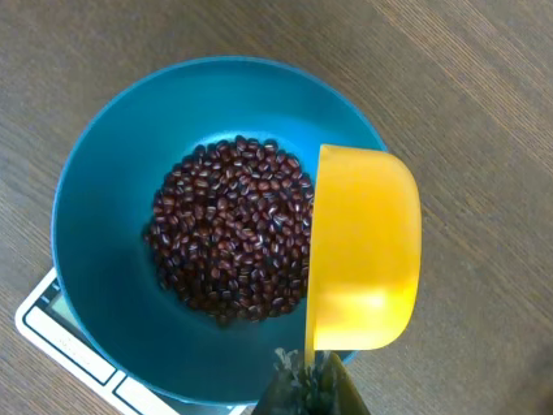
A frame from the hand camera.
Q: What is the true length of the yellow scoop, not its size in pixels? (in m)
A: 0.049 meters
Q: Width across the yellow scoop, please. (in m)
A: 0.025 meters
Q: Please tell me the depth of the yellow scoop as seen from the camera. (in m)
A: 0.093 meters
